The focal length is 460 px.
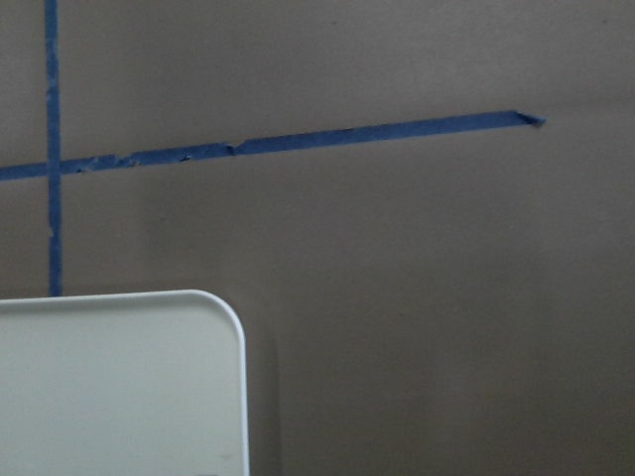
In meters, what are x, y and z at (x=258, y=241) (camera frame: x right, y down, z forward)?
(-0.039, 0.003, 0.297)

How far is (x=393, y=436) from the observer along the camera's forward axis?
0.275 meters

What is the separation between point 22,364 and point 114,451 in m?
0.089

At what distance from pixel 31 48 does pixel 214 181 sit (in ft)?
0.575

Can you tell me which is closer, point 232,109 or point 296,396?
point 296,396

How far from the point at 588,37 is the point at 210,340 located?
298 mm

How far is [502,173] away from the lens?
0.908ft

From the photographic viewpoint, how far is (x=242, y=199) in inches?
11.82

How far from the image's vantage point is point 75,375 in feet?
1.007

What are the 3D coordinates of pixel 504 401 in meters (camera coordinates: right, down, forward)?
(0.108, 0.096, 0.267)

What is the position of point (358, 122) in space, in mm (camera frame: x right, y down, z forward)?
(25, -73, 292)

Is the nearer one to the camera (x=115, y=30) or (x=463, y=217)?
(x=463, y=217)

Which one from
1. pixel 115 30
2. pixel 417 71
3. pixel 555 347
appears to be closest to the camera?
pixel 555 347

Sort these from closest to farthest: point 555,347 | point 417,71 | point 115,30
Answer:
1. point 555,347
2. point 417,71
3. point 115,30

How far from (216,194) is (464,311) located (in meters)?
0.173

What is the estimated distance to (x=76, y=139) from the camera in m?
0.321

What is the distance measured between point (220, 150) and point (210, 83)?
46 mm

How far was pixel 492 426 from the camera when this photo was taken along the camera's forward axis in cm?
26.7

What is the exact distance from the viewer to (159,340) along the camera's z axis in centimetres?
29.9

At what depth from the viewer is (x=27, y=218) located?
323 mm

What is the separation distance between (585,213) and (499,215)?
4.8 centimetres

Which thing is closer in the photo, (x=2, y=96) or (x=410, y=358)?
(x=410, y=358)

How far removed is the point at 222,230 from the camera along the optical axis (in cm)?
30.1
